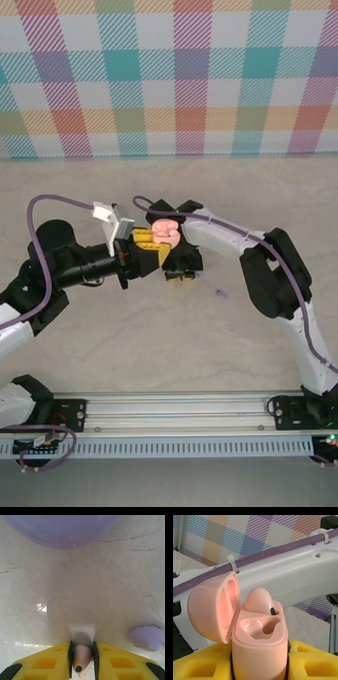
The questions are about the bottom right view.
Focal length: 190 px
### Is the open pink charging case seen at (259, 653) inside 0.81 in of the manipulator's finger tips? Format: JSON
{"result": false}

